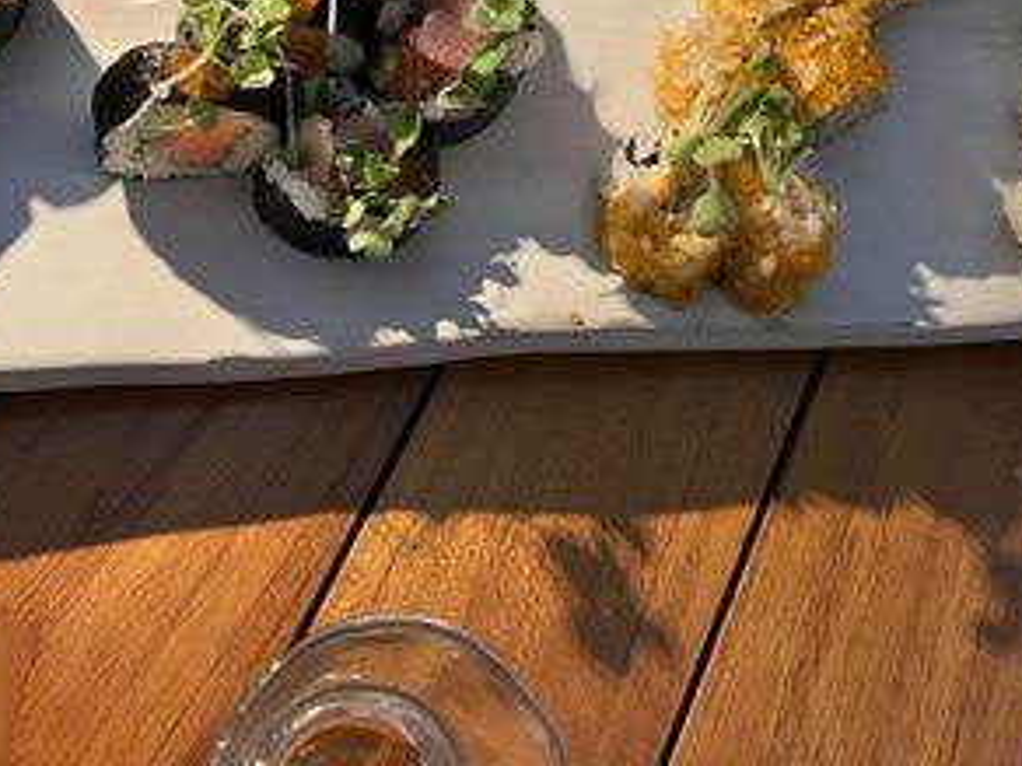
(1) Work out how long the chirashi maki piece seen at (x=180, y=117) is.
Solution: Roughly 4.4 cm at its longest.
